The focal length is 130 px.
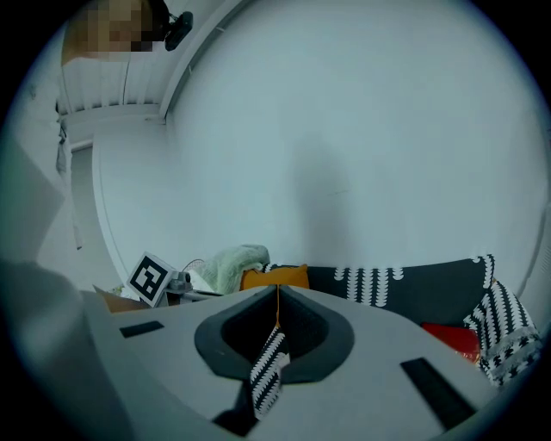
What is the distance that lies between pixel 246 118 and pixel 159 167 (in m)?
1.356

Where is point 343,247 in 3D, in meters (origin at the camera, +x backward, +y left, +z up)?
(-0.569, -0.312, -0.128)

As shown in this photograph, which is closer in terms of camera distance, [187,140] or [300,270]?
[300,270]

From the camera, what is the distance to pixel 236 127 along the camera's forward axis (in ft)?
2.360

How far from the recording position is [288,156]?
0.595 metres

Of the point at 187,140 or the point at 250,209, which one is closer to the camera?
the point at 250,209

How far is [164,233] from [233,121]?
1.358 metres

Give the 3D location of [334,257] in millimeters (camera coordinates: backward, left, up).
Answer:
(-607, -288, -188)

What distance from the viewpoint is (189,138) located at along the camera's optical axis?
1063mm

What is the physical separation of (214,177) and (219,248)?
0.662 metres

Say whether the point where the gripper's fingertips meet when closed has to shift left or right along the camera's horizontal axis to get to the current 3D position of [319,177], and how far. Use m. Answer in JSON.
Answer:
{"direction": "right", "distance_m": 0.197}

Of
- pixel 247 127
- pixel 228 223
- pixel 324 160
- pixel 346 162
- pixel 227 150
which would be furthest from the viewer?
pixel 228 223

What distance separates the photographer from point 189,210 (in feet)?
4.449

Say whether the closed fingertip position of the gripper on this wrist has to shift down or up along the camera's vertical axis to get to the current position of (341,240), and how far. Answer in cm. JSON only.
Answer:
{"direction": "down", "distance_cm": 4.1}

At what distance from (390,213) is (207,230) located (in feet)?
4.620

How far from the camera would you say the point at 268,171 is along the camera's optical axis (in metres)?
0.684

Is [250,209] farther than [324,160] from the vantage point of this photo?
Yes

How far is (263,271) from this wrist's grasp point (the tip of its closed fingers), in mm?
795

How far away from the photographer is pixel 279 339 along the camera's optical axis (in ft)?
1.866

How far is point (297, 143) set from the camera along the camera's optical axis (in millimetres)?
552

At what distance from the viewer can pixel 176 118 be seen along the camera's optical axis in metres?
1.159

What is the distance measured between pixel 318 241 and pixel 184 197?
1562 millimetres

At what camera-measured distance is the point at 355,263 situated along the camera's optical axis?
21.68 inches

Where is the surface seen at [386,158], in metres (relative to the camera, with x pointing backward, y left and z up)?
(-0.373, -0.411, 0.230)

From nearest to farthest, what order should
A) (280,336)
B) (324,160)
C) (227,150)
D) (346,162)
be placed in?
(346,162) < (324,160) < (280,336) < (227,150)

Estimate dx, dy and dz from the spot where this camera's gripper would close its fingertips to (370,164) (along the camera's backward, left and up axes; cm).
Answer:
(-30.8, -36.7, 26.7)

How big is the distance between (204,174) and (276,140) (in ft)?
2.545
